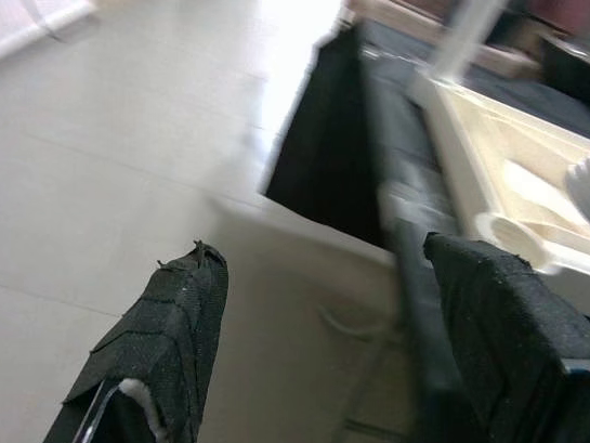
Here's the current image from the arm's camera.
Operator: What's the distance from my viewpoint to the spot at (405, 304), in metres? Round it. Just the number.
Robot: 0.28
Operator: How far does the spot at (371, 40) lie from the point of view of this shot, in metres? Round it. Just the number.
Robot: 0.76
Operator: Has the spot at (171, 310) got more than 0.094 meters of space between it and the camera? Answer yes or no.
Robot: No.
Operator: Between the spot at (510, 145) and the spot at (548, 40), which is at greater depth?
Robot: spot at (548, 40)
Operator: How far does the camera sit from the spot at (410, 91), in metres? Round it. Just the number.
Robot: 0.58
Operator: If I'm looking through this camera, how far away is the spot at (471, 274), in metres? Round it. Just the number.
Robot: 0.08
